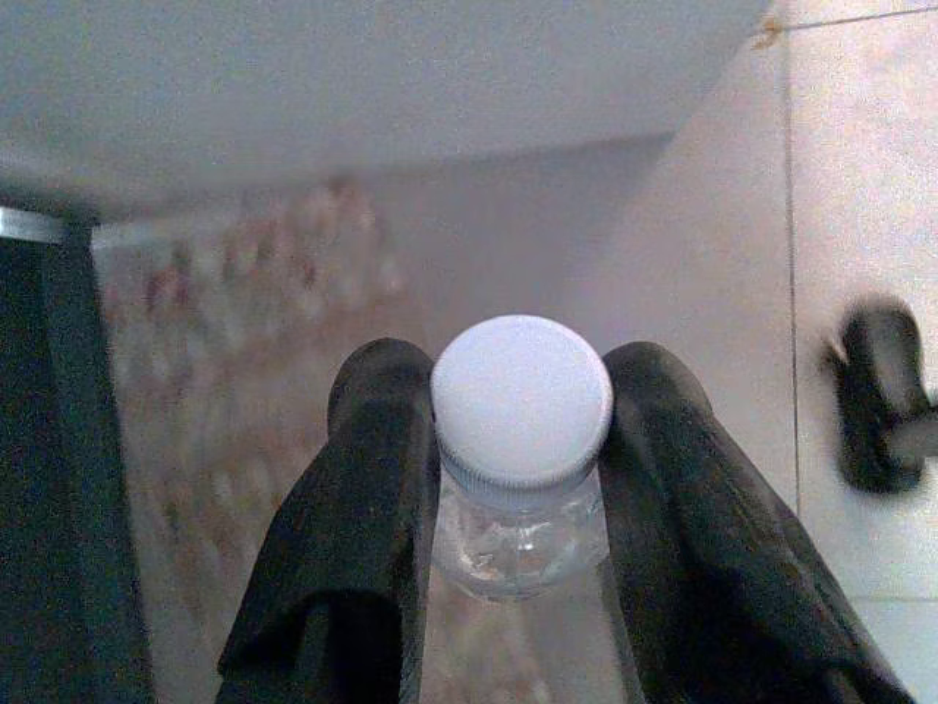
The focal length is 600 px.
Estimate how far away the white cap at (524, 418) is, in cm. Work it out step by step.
Physical size ≈ 2.9 cm
Opposite edges: (512, 315), (536, 507)
Size in the image = √((536 - 512)² + (507 - 315)²) = 193 px
Distance = focal length · physical size / size in the image = 600 · 2.9 / 193 = 9.0 cm
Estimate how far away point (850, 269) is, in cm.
58.8
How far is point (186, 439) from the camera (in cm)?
70.1
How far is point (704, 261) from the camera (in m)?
0.60
